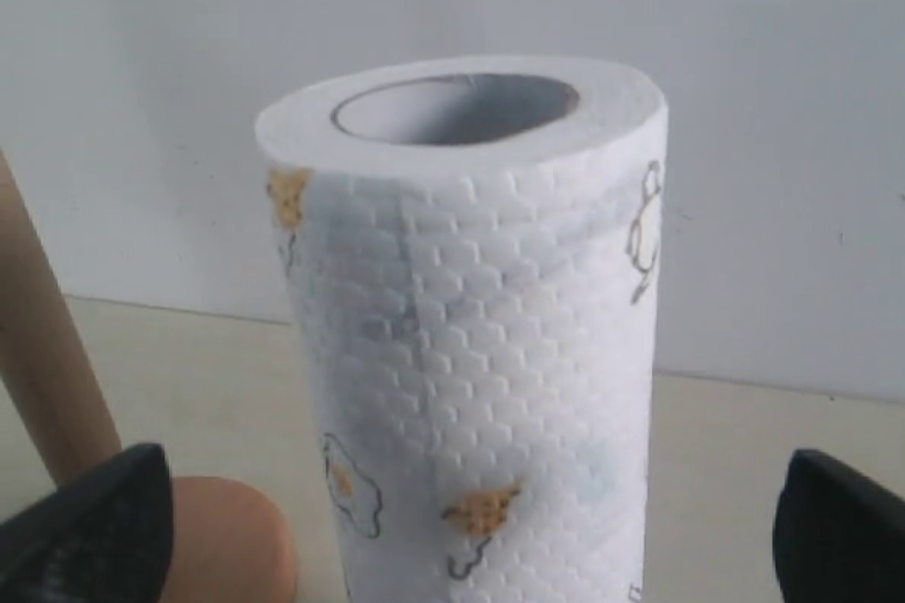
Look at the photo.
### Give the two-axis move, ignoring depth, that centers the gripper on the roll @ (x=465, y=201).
0.2 cm to the left, then 4.4 cm up

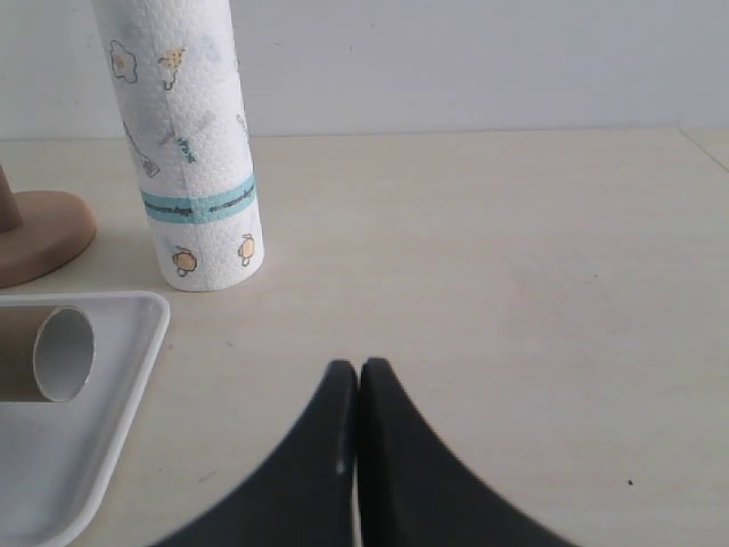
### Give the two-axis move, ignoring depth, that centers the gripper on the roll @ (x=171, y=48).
10.9 cm to the left, then 6.7 cm up

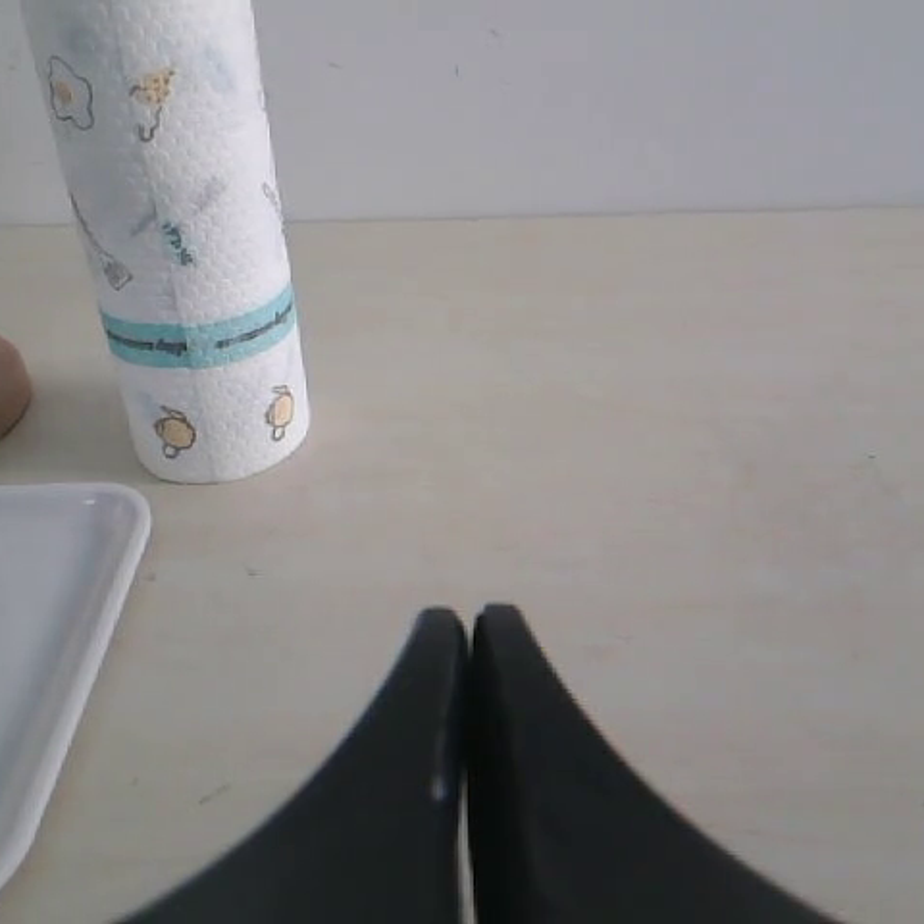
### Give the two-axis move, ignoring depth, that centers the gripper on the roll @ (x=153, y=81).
11.0 cm to the left, then 6.7 cm up

